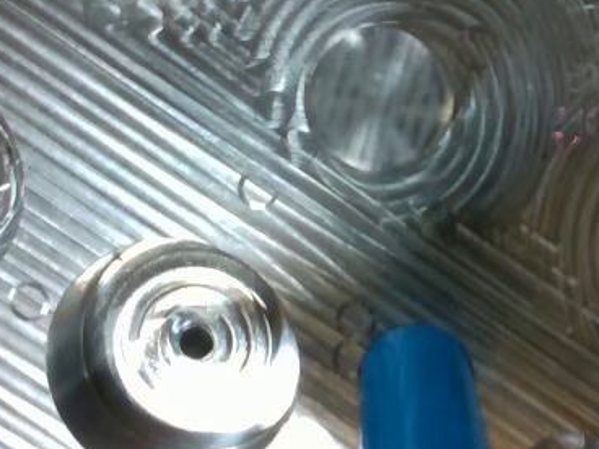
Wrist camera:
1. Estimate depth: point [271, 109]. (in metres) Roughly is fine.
0.15 m
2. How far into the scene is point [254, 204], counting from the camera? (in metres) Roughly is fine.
0.16 m
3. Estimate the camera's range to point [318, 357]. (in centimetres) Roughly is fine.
16 cm
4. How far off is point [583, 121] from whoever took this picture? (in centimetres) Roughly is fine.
15 cm
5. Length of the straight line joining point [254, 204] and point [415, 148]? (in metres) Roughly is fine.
0.03 m
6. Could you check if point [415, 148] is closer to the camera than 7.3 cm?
no
